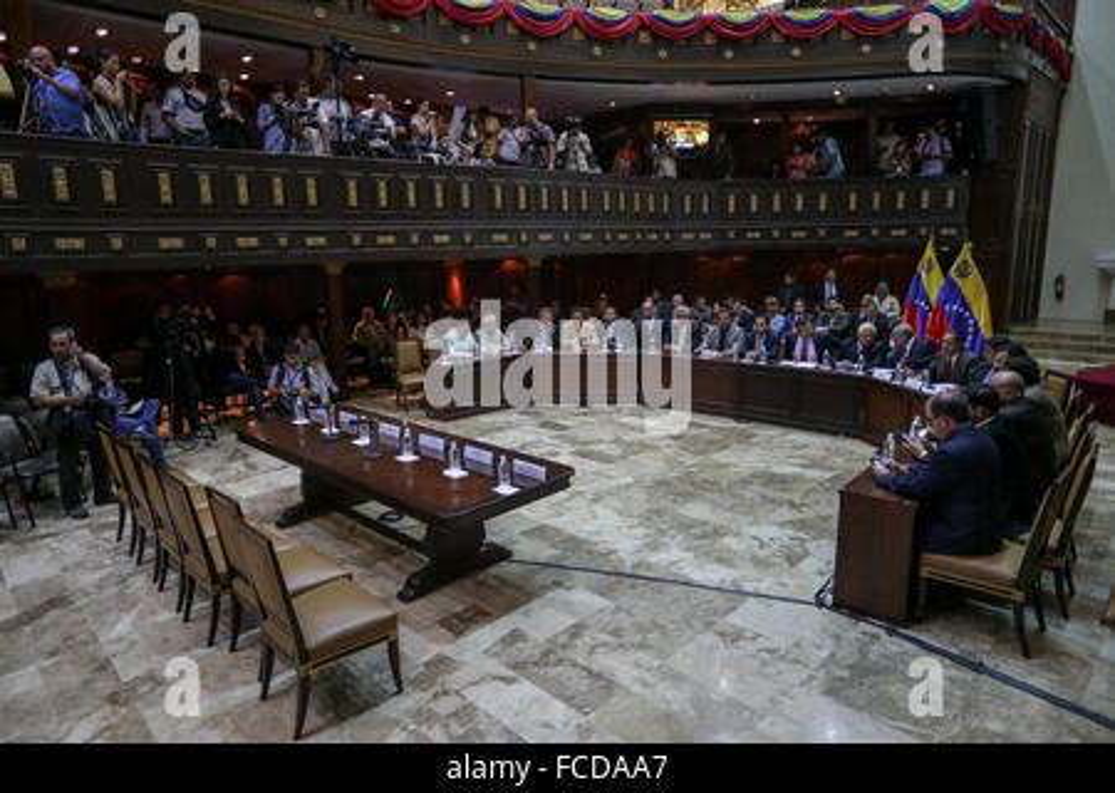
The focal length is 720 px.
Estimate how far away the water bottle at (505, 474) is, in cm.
522.5
